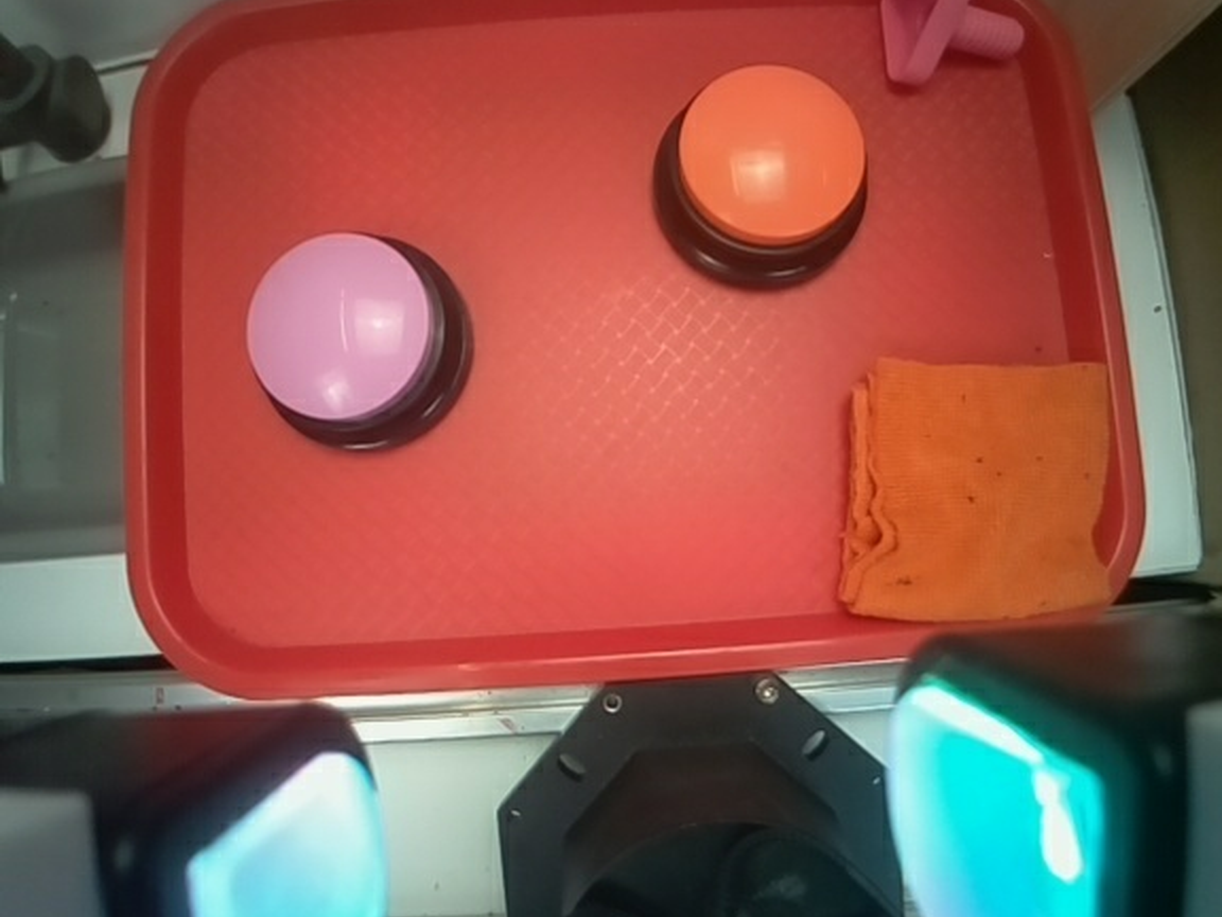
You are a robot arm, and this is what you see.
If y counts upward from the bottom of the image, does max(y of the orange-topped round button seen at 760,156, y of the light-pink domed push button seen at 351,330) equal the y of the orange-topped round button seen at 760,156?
yes
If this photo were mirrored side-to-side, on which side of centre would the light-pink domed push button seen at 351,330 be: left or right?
right
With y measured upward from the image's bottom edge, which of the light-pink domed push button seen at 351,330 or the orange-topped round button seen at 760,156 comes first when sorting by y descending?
the orange-topped round button
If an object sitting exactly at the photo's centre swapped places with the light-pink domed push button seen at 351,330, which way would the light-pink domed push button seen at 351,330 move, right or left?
right
